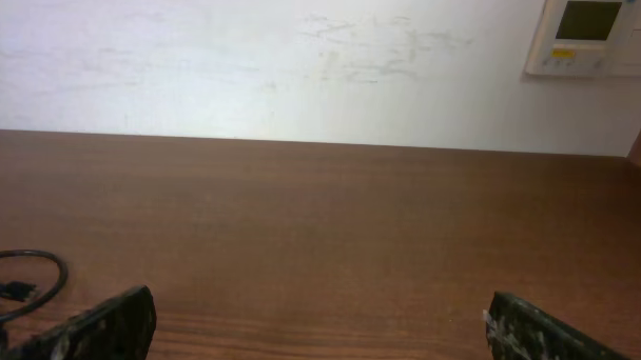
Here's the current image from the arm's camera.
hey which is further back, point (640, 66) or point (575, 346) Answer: Point (640, 66)
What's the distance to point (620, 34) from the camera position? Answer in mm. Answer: 520 millimeters
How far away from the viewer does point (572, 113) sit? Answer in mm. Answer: 592 millimeters
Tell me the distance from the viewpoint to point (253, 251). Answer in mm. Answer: 365 millimeters
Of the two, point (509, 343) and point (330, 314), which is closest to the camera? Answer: Point (509, 343)
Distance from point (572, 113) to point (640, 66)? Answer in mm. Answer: 110 millimeters
